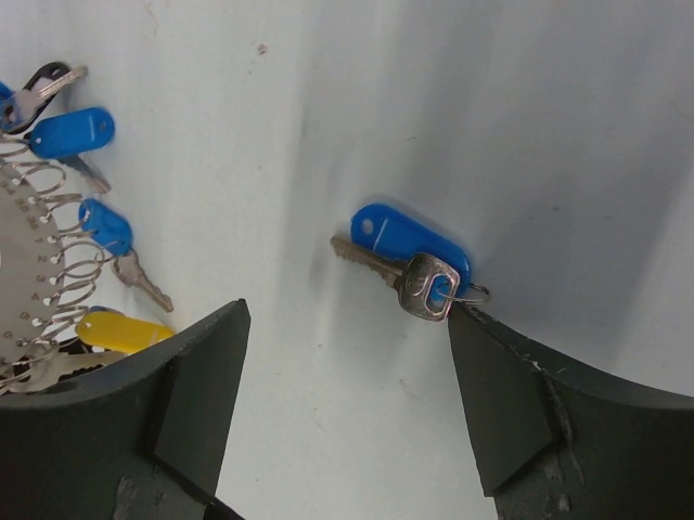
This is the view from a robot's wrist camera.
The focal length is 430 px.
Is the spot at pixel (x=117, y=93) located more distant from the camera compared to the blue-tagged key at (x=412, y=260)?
yep

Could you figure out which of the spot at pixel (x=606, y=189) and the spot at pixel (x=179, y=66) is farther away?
the spot at pixel (x=179, y=66)

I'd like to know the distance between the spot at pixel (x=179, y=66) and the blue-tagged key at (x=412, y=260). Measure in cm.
~14.3cm

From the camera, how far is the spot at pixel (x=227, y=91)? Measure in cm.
~18.4cm

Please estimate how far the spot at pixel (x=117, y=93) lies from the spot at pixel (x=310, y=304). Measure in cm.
~15.4cm

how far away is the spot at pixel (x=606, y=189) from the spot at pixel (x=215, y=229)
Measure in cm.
~16.4cm

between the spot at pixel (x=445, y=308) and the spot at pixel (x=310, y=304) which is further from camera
the spot at pixel (x=310, y=304)

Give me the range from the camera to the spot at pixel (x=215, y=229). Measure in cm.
~20.6cm

